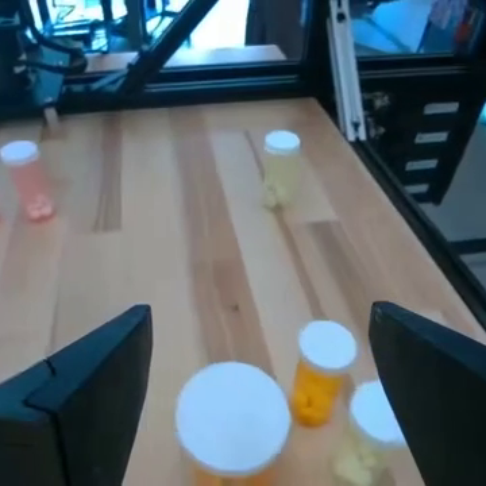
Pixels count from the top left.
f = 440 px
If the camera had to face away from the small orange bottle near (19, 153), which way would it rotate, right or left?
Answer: right
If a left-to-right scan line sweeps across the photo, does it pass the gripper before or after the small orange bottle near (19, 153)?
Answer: after
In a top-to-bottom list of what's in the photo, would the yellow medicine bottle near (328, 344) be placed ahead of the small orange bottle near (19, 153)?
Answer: no
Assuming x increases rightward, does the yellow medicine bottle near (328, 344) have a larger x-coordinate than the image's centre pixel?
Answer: yes
